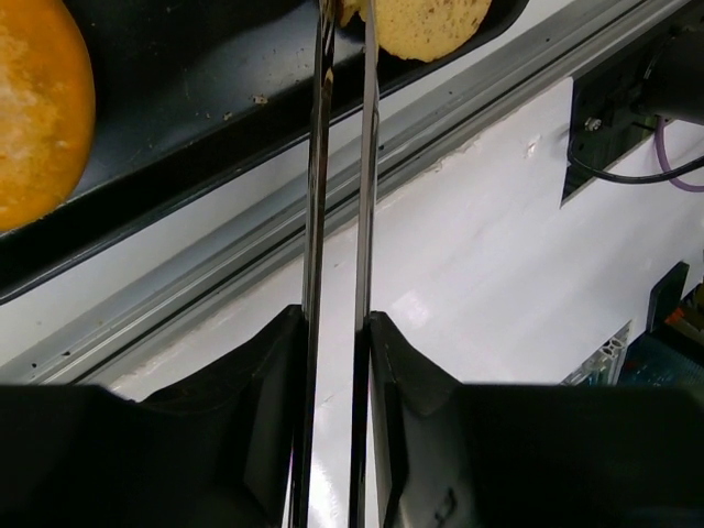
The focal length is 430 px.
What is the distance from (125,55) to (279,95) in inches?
2.70

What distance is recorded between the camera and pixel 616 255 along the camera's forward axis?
53.6cm

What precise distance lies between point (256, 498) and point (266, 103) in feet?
0.593

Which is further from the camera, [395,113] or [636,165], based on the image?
[636,165]

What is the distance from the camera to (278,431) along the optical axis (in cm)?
10.1

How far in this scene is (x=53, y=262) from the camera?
6.95 inches

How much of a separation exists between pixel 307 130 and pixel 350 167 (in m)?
0.065

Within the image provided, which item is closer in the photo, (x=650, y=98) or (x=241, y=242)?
(x=241, y=242)

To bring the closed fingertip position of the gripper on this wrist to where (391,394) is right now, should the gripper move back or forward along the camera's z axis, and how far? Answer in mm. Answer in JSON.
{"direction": "back", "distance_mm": 73}

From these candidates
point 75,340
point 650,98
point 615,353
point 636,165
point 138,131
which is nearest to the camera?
point 138,131

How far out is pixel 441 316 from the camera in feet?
1.261

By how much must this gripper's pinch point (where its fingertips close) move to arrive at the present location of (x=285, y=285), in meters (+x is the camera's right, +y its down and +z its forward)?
(-0.035, -0.006, 0.120)

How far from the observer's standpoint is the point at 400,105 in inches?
9.98

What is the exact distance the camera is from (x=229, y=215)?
9.12 inches

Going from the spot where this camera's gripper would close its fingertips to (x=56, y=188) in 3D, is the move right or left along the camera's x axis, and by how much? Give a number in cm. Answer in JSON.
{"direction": "left", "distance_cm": 9.9}

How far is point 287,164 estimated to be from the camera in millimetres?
234

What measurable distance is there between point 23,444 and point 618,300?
72.3 centimetres

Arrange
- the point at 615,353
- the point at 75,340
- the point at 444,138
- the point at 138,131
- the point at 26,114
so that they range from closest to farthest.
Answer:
the point at 26,114, the point at 138,131, the point at 75,340, the point at 444,138, the point at 615,353

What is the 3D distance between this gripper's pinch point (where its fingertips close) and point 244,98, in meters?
0.120

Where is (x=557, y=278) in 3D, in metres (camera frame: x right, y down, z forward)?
(0.227, 0.012, 0.476)

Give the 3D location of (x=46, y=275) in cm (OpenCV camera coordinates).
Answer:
(-12.6, 0.3, 17.6)

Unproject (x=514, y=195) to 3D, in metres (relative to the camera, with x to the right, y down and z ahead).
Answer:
(0.131, -0.059, 0.348)

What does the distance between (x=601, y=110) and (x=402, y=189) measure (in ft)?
0.662

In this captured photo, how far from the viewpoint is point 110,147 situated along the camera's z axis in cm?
18.4

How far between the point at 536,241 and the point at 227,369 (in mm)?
377

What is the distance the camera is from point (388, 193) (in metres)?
0.276

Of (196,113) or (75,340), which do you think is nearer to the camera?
(196,113)
